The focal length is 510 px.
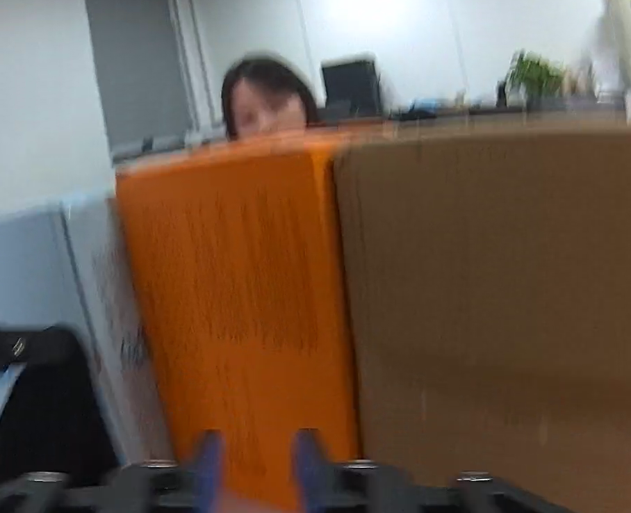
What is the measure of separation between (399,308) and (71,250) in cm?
24.2

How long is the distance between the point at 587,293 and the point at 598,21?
3.65 metres

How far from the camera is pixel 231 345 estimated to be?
0.38 m

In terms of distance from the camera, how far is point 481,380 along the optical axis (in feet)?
0.92

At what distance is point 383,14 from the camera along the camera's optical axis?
344.4 centimetres

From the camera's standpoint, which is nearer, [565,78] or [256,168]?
[256,168]

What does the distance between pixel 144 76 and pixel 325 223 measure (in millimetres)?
3583

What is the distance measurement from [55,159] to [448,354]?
3.02 m

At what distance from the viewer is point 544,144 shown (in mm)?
229

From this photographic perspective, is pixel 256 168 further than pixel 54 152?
No

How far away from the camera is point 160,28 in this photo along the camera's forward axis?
3540mm

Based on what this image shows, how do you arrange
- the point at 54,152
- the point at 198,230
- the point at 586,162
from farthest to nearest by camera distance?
the point at 54,152, the point at 198,230, the point at 586,162

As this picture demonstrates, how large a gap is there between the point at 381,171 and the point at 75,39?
327.9 cm

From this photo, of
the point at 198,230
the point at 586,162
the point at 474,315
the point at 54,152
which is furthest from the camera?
the point at 54,152

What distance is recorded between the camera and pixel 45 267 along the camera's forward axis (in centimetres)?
36.9

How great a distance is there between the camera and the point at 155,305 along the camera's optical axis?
15.84 inches

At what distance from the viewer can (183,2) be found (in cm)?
369.0

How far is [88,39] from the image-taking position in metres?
2.94

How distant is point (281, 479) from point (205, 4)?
4174 millimetres

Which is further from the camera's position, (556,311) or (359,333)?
(359,333)

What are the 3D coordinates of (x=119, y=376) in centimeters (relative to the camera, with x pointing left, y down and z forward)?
(15.9, 9.6, 39.1)

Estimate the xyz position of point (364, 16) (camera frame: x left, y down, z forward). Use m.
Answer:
(-0.394, -1.769, 3.494)

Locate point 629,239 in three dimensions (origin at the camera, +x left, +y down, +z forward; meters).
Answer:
(-0.151, -0.012, 0.213)
